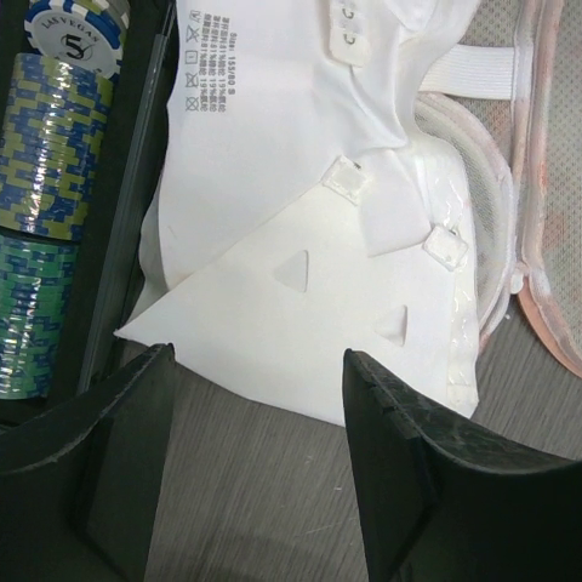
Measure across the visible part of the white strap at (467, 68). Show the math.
True size: about 2.1 cm
Endpoints: (466, 96), (469, 46)
Apparent size = sqrt((469 - 466)^2 + (96 - 46)^2) = 50 px
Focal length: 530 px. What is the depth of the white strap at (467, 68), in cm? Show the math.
Distance from the camera = focal length * true size / apparent size = 530 * 2.1 / 50 = 22.3 cm
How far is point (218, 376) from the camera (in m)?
0.240
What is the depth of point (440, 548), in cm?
6.7
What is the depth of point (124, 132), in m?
0.211
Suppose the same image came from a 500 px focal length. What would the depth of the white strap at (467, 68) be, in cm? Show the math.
Distance from the camera = focal length * true size / apparent size = 500 * 2.1 / 50 = 21.0 cm
